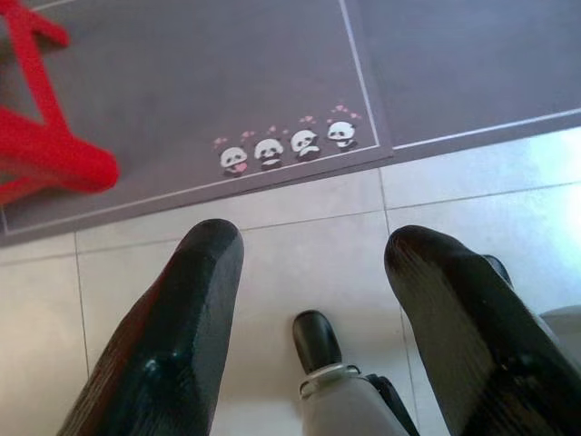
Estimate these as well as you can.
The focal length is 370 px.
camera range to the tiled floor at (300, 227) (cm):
66.2
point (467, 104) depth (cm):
65.9
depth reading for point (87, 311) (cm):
67.6
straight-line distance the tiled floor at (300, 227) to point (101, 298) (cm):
38.8
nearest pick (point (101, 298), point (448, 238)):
point (448, 238)
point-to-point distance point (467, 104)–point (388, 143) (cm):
15.7
